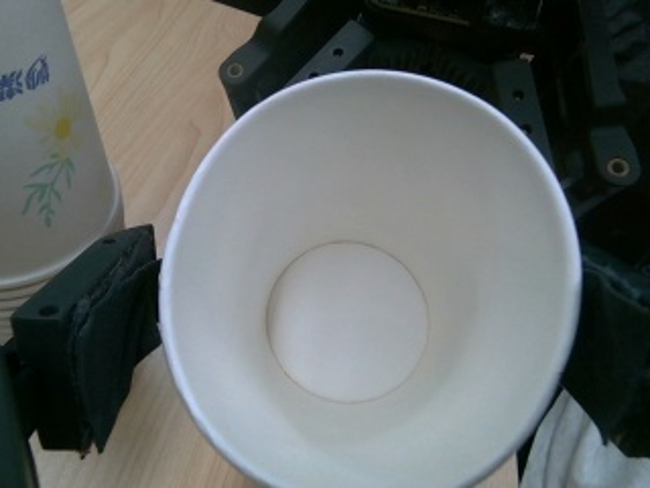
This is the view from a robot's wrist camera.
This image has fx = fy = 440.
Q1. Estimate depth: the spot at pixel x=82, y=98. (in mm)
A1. The depth of the spot at pixel x=82, y=98 is 117 millimeters.

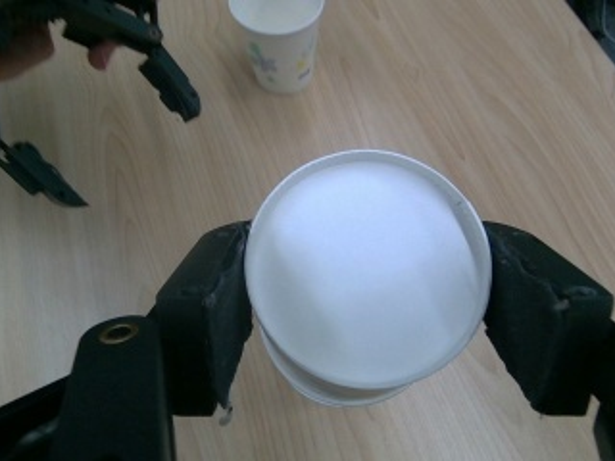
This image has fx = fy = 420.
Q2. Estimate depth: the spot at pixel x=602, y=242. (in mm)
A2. The depth of the spot at pixel x=602, y=242 is 324 millimeters.

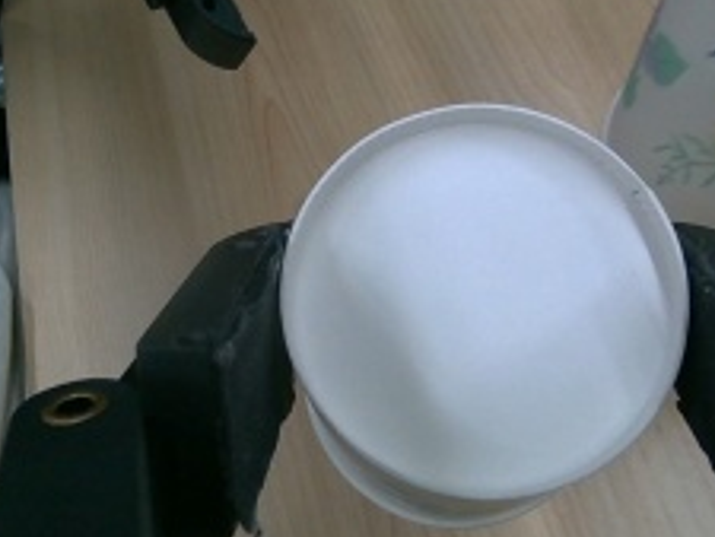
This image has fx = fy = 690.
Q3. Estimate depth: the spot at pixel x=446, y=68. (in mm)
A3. The depth of the spot at pixel x=446, y=68 is 321 millimeters.

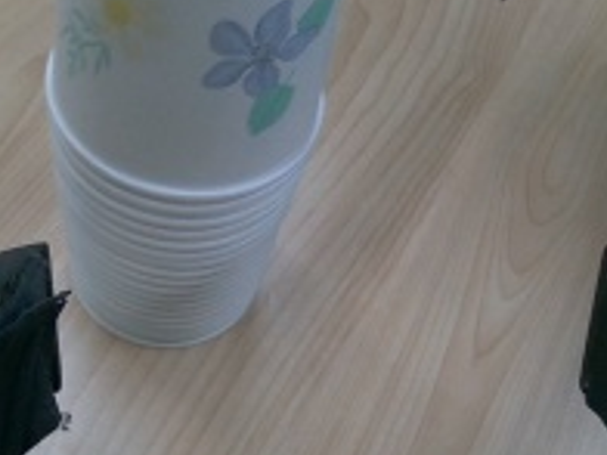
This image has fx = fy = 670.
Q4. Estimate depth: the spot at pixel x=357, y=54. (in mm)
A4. The depth of the spot at pixel x=357, y=54 is 340 millimeters.

